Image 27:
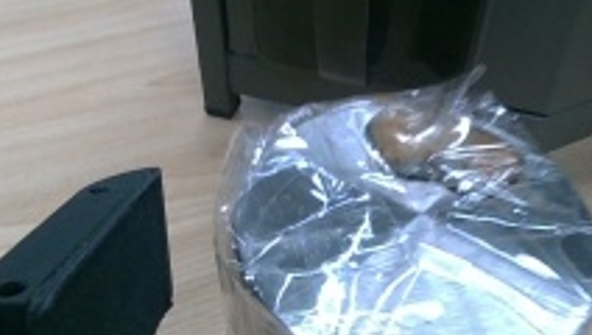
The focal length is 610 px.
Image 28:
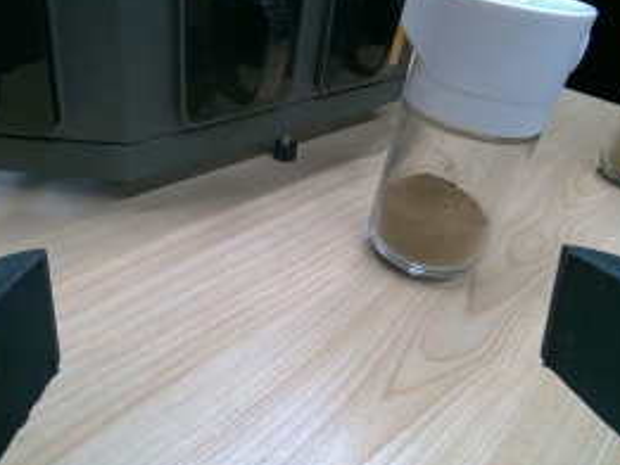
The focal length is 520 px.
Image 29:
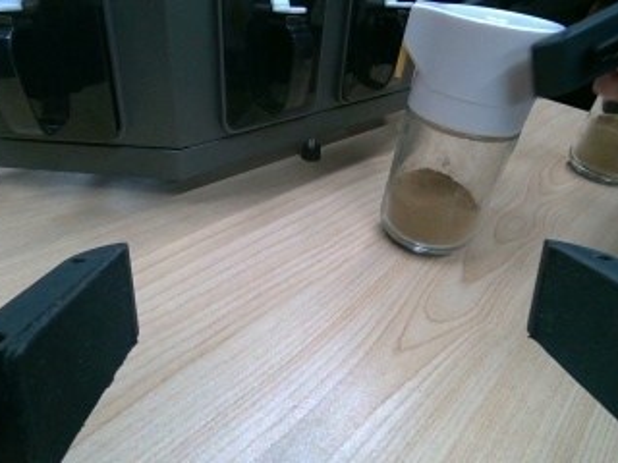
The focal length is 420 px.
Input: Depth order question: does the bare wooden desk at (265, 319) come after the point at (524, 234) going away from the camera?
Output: No.
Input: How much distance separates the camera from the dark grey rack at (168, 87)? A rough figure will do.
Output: 24 cm.
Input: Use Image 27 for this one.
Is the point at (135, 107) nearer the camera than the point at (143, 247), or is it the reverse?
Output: The point at (143, 247).
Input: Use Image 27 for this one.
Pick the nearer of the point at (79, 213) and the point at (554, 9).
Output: The point at (79, 213).
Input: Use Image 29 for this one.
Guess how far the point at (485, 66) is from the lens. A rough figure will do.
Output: 20 cm.
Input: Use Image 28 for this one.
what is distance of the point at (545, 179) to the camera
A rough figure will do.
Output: 43 cm.
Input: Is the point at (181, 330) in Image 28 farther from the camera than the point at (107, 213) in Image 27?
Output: Yes.
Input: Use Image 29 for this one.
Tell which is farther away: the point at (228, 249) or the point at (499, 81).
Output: The point at (228, 249).
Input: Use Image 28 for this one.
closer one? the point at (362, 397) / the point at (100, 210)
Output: The point at (362, 397).
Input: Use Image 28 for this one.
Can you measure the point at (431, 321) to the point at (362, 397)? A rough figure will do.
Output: 6 cm.
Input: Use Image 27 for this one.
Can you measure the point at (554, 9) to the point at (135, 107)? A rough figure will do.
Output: 19 cm.
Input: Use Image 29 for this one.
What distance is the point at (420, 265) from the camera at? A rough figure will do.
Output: 26 cm.
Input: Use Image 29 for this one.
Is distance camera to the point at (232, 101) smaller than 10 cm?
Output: No.
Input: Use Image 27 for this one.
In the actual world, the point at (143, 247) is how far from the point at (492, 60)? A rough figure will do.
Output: 17 cm.
